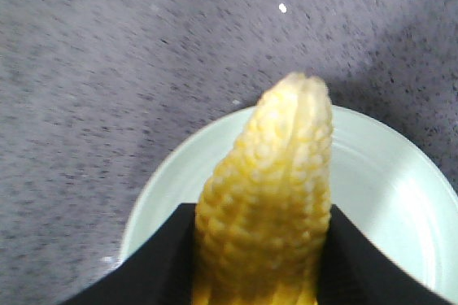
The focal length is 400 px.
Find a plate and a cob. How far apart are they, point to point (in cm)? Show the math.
Plate: at (394, 193), depth ≈ 23.8 cm
Cob: at (262, 219), depth ≈ 9.6 cm
Offset in the image plane ≈ 7.9 cm
Depth offset = 23.8 - 9.6 = 14.2 cm
Straight-line distance = √(offset in the image plane² + depth offset²) = √(7.9² + 14.2²) = 16.2 cm
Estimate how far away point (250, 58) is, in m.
0.258
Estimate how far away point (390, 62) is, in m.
0.253
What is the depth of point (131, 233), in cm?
22.8
